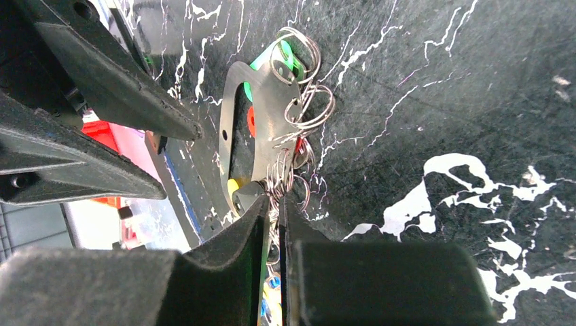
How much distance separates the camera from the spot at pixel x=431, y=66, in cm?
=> 9.6 cm
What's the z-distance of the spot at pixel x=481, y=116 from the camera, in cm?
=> 8.8 cm
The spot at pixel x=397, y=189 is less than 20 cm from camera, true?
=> yep
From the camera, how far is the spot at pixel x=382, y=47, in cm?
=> 10.8 cm
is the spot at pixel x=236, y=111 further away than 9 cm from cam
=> yep
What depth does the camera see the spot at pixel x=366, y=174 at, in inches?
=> 5.0 in
